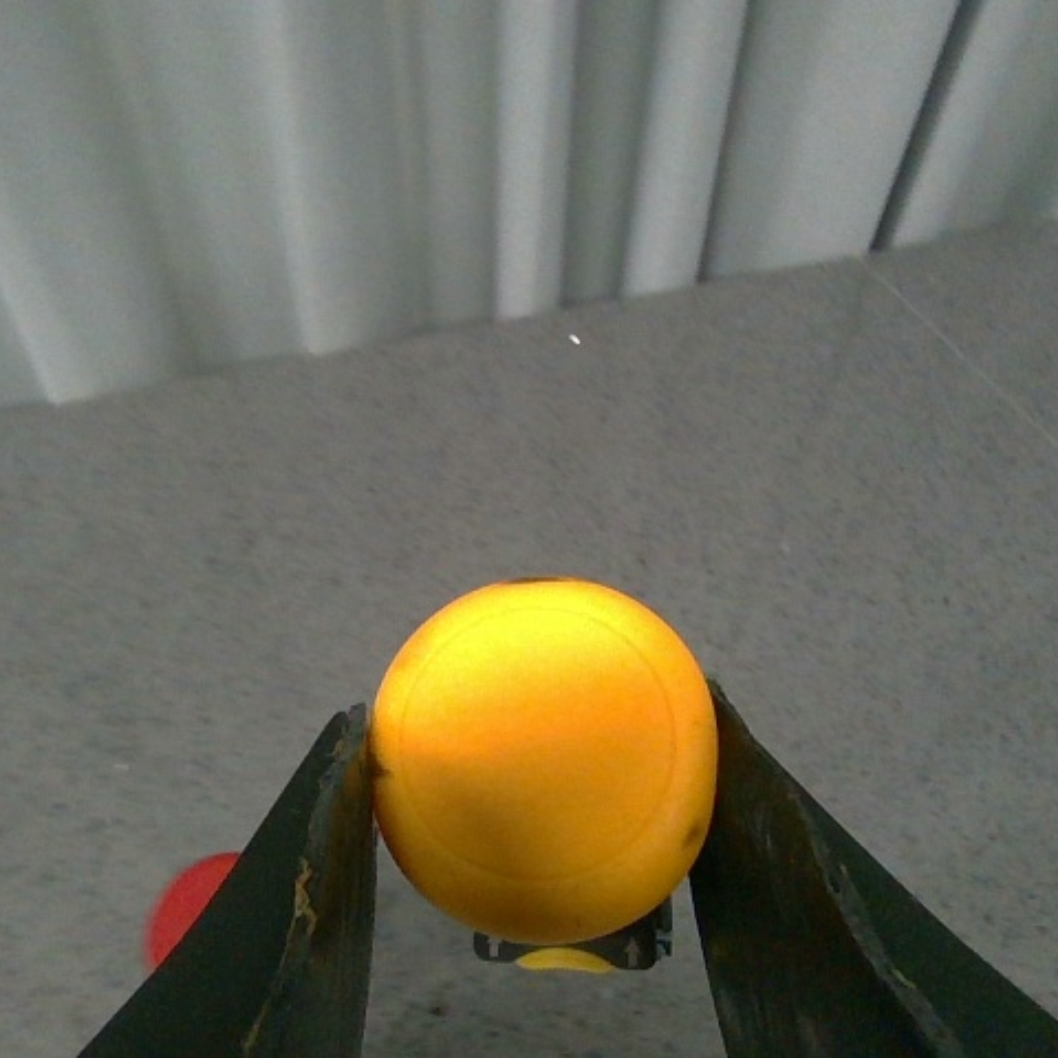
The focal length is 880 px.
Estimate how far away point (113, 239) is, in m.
0.427
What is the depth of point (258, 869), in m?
0.072
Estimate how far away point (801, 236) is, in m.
0.536
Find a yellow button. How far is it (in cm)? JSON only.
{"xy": [541, 737], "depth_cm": 8.7}
